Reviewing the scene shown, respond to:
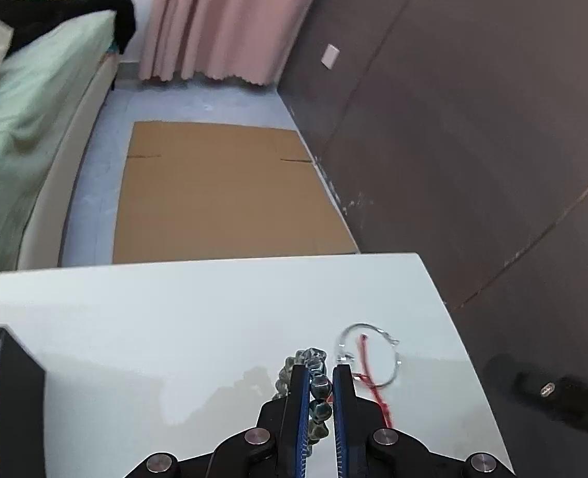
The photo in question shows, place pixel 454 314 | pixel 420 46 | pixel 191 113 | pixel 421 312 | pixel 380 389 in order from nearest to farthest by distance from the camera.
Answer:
pixel 380 389 < pixel 421 312 < pixel 454 314 < pixel 420 46 < pixel 191 113

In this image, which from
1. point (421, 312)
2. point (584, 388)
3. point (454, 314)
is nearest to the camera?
point (584, 388)

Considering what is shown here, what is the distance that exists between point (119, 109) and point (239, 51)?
60.6 cm

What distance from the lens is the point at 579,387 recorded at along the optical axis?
0.082 m

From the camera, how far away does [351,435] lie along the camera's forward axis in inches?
2.78

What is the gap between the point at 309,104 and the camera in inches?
49.98

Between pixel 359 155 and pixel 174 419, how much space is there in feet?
3.068

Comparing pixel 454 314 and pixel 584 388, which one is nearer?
pixel 584 388

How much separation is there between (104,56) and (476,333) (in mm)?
1345

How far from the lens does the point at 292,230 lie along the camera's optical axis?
930mm

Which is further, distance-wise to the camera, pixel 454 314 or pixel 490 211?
pixel 454 314

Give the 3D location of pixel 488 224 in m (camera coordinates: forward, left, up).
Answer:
(0.563, -0.392, 0.044)

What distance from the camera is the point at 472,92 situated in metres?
0.583

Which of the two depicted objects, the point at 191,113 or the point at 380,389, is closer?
the point at 380,389

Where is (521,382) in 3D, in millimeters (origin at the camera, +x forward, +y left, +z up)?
(110, -107, -63)

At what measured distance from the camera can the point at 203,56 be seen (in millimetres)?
1290

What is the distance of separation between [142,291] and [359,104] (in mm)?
953

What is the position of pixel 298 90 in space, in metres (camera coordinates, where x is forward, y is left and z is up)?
(1.368, -0.010, 0.689)

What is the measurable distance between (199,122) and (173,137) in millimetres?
158

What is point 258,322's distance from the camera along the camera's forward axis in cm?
20.9

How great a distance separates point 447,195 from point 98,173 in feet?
3.203

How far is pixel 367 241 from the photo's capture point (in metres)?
0.931

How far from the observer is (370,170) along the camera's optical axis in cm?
92.1
